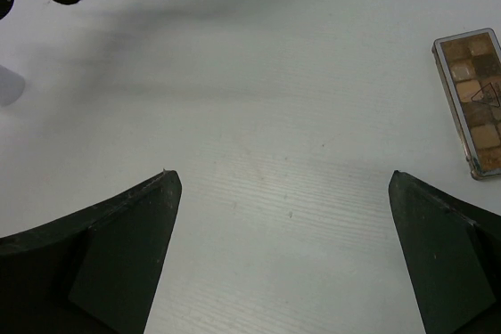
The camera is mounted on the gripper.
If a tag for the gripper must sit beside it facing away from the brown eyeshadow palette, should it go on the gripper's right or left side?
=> left
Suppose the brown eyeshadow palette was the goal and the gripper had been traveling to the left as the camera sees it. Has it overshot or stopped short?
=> overshot
